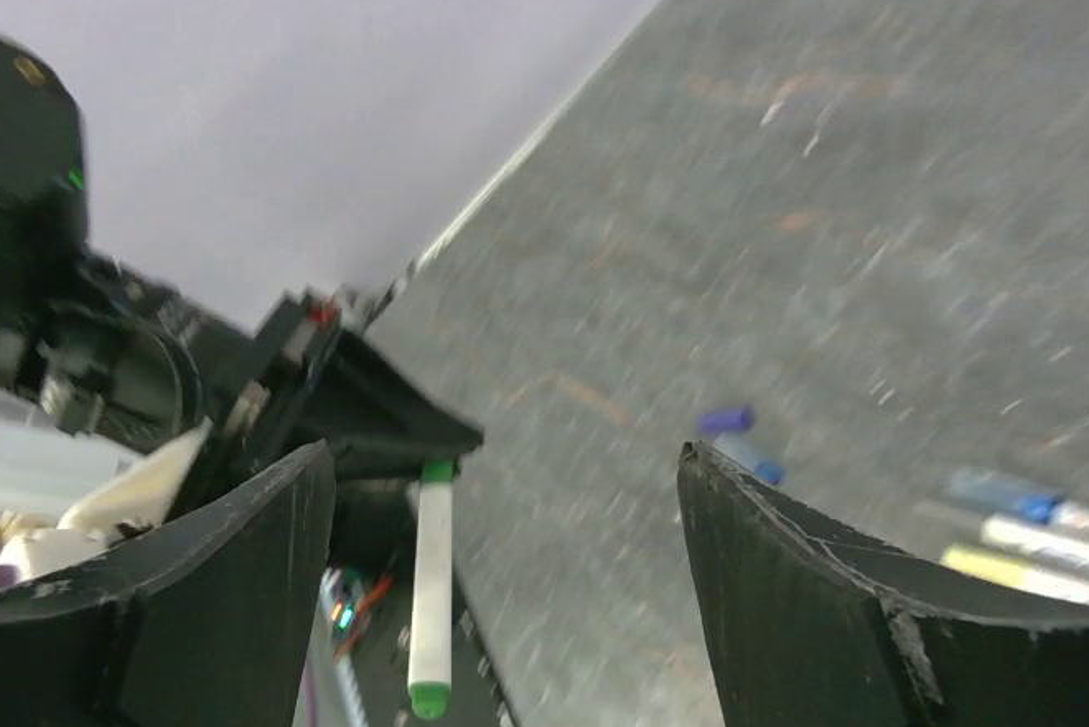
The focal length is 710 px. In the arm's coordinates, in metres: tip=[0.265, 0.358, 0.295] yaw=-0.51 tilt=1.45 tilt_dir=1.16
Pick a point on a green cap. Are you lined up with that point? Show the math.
Green cap: at (427, 691)
Where the gripper would land if lowered straight down: (854, 644)
Gap right in the image ≈ -0.079 m
Gap up in the image ≈ -0.035 m
Image right, in the arm's axes = (cos(yaw), sin(yaw)) = (cos(-0.51), sin(-0.51)) = (0.873, -0.488)
Image up, in the arm's axes = (-sin(yaw), cos(yaw)) = (0.488, 0.873)
Move = gap right · image right + gap up · image up = -0.079 · (0.873, -0.488) + (-0.035) · (0.488, 0.873) = (-0.086, 0.008) m
Target = tip + move = (0.265, 0.358) + (-0.086, 0.008) = (0.179, 0.366) m
Length of the move = √((-0.086)² + 0.008²) = 0.086 m
Lined up (within 0.02 m)? 0.086 ≥ 0.02, so no
